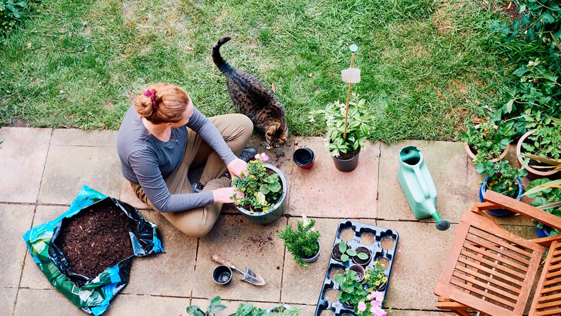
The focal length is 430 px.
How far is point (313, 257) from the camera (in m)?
3.023
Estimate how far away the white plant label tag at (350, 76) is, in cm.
236.9
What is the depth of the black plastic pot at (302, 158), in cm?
326.6
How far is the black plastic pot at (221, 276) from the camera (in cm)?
307.8
